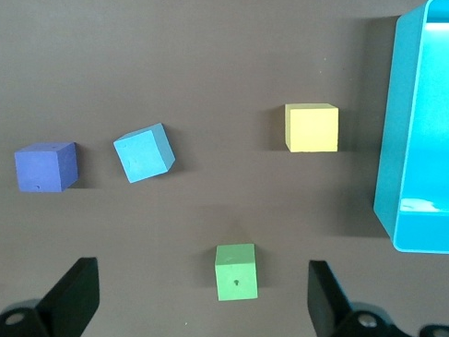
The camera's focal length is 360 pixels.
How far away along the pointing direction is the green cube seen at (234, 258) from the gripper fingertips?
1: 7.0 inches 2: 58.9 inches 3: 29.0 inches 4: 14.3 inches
4
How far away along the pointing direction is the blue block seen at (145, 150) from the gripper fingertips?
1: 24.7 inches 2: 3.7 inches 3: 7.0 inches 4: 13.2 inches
4
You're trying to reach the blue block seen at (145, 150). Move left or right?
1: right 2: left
2
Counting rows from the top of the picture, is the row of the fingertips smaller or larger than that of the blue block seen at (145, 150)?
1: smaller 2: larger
2
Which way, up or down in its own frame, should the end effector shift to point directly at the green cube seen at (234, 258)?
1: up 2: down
2
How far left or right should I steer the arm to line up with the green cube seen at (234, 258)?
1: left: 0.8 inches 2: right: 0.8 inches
2
